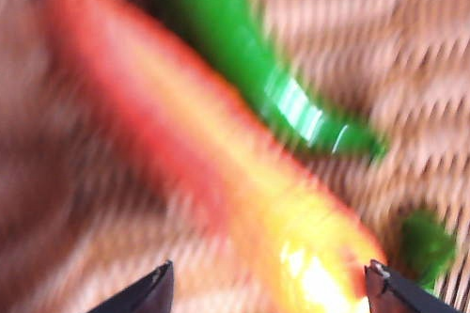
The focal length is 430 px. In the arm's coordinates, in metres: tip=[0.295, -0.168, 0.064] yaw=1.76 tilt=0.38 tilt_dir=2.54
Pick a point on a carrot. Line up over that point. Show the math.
Carrot: at (245, 190)
Where the gripper would land: (238, 250)
Gap right in the image ≈ -0.005 m
Gap up in the image ≈ 0.028 m
Image right, in the arm's axes = (cos(yaw), sin(yaw)) = (cos(1.76), sin(1.76)) = (-0.188, 0.982)
Image up, in the arm's axes = (-sin(yaw), cos(yaw)) = (-0.982, -0.188)
Move = gap right · image right + gap up · image up = -0.005 · (-0.188, 0.982) + 0.028 · (-0.982, -0.188) = (-0.027, -0.010) m
Target = tip + move = (0.295, -0.168) + (-0.027, -0.010) = (0.268, -0.178) m
Distance to move = √((-0.027)² + (-0.010)²) = 0.029 m
Lined up before moving (within 0.02 m)? 0.029 ≥ 0.02, so no
